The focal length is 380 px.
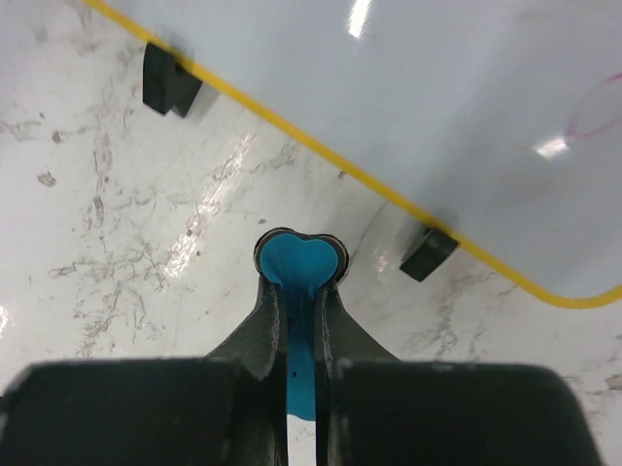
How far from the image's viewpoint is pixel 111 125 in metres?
0.21

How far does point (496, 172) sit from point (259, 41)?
0.361 feet

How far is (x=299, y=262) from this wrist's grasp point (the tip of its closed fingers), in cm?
2.4

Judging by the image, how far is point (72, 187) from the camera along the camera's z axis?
218mm

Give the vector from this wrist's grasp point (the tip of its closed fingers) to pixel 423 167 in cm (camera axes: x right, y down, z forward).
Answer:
(5.0, -4.9, 1.2)

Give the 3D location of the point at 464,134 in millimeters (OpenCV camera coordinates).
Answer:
(60, -39, 147)

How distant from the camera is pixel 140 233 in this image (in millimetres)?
218

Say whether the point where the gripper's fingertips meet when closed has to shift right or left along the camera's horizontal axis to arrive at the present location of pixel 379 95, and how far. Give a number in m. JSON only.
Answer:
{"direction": "right", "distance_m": 0.030}

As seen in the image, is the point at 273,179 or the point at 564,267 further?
the point at 273,179

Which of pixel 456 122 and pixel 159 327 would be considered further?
pixel 159 327

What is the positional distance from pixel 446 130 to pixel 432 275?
8.7 centimetres

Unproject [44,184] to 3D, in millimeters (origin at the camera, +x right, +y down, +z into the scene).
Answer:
(-154, -29, 219)

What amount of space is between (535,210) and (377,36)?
0.09 meters

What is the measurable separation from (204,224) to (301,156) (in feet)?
0.22

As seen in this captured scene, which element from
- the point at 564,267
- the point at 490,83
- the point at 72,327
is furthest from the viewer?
the point at 72,327

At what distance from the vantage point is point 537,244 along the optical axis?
163mm

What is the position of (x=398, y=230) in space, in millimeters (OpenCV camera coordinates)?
(48, -2, 204)

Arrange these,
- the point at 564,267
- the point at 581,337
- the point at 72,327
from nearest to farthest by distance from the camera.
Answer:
the point at 564,267 < the point at 581,337 < the point at 72,327

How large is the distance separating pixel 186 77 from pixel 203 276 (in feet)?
0.35

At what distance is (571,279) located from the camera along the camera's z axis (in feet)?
0.55

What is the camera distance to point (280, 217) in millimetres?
209

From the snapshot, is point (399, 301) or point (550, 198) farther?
point (399, 301)

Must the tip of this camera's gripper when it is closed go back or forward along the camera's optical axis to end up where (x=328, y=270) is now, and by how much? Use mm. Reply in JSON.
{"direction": "back", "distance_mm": 22}

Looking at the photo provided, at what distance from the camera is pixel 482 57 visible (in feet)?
0.43

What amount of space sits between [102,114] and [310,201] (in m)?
0.13

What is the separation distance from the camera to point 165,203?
21.4 centimetres

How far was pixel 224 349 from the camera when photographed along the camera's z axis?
0.267 ft
